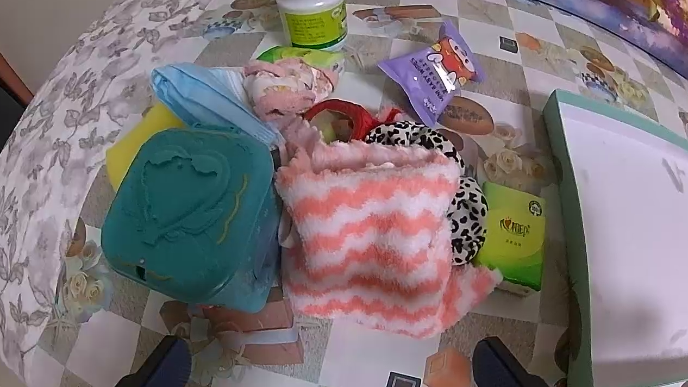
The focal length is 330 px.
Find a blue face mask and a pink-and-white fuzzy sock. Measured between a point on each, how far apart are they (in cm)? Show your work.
Blue face mask: pixel (201, 93), depth: about 17.1 cm
Pink-and-white fuzzy sock: pixel (375, 240), depth: about 14.8 cm
Offset across the image: about 12.9 cm
Depth offset = 17.1 - 14.8 = 2.3 cm
Total distance = sqrt(offset across the image^2 + depth offset^2) = sqrt(12.9^2 + 2.3^2) = 13.1 cm
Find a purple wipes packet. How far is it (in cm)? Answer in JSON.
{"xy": [432, 74], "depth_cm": 21.9}
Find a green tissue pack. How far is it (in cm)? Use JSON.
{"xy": [516, 240], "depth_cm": 17.8}
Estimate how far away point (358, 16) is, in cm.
29.5
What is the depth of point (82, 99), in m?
0.311
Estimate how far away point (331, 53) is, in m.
0.238
